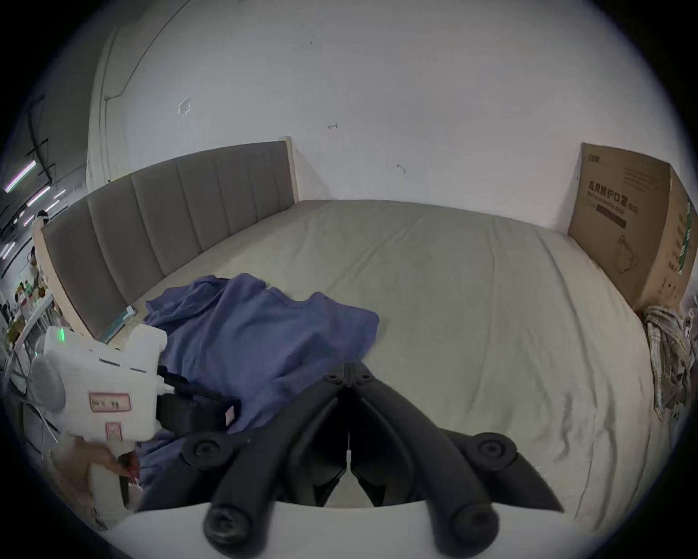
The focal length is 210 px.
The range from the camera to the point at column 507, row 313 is 0.28m.
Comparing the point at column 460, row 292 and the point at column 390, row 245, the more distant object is the point at column 390, row 245.
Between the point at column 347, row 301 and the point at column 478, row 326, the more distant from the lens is the point at column 347, row 301.
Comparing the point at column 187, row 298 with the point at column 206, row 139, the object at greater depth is the point at column 206, row 139.
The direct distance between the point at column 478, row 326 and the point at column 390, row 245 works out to 0.31m.
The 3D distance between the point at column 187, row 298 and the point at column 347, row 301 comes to 0.33m.
